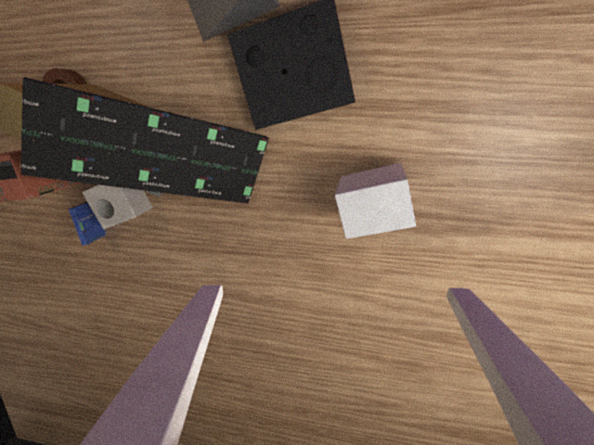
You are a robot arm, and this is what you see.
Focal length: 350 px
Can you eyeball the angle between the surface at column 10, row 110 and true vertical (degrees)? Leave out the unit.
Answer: 90
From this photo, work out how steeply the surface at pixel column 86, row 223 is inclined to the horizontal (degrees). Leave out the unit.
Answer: 90
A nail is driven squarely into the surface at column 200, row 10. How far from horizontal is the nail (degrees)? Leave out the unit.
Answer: 47
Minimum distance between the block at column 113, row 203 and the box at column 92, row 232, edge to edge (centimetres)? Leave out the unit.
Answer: 2.8
